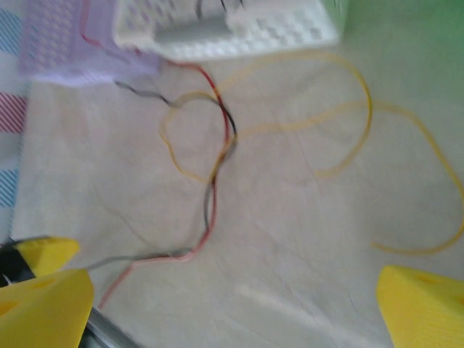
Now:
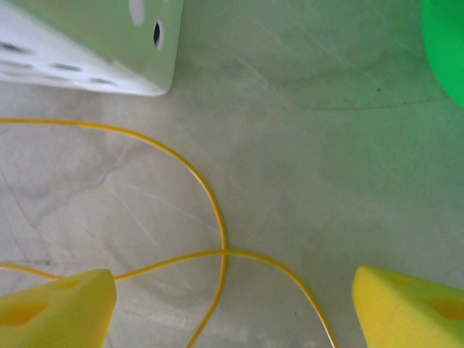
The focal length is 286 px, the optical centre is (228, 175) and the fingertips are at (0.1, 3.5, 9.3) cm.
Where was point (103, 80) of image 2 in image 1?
[315, 29]
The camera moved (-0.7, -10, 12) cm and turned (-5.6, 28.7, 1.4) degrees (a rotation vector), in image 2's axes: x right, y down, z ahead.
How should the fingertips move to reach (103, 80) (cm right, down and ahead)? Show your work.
In image 1: (315, 29)
Lens distortion: small
With the camera's turn undone = (315, 29) rotated by (5.6, -28.7, -1.4) degrees = (165, -5)
Shift in y = -5 - 80 = -85 px
Pixels from centre = -5 - 175 = -180 px
Depth = (focal length * move down - pixels from centre * move ahead) / shift = (286 * (-10) - (-180) * 12) / (-85) = (-2860 - (-2160)) / (-85) = -700 / (-85) = 8.2 cm
Right of the camera = (x - centre x) * depth / focal length = (103 - 228) * 8.2 / 286 = -3.6 cm
Down from the camera = (y - centre y) * depth / focal length = (80 - 175) * 8.2 / 286 = -2.7 cm
From the fingertips = (right, down, depth) - fingertips = (-3.6, -2.7, 8.2) - (0.1, 3.5, 9.3) = (-3.7, -6.2, -1.1) cm
If I closed now, would that point be between the fingertips? no
